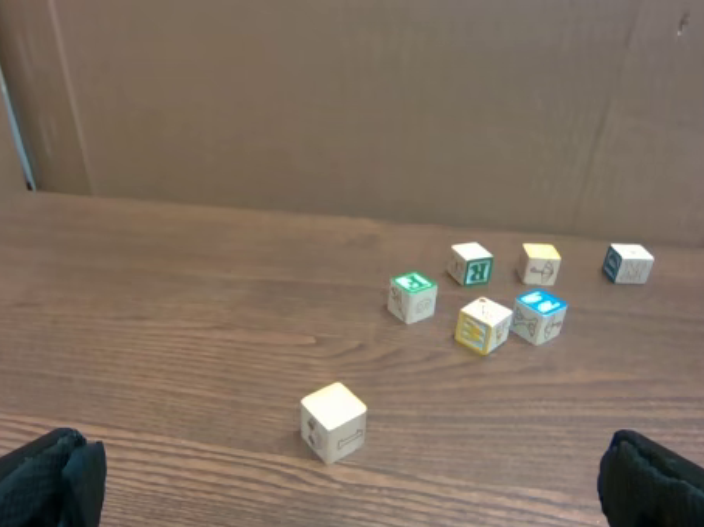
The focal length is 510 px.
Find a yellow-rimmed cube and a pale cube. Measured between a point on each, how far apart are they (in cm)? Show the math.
Yellow-rimmed cube: at (538, 264), depth: about 47.8 cm
Pale cube: at (332, 409), depth: about 29.7 cm
Offset in the image plane: about 21.7 cm
Depth offset = 47.8 - 29.7 = 18.1 cm
Distance = sqrt(offset in the image plane^2 + depth offset^2) = sqrt(21.7^2 + 18.1^2) = 28.3 cm
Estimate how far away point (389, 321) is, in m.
0.432
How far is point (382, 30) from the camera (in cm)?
53.7
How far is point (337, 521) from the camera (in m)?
0.268
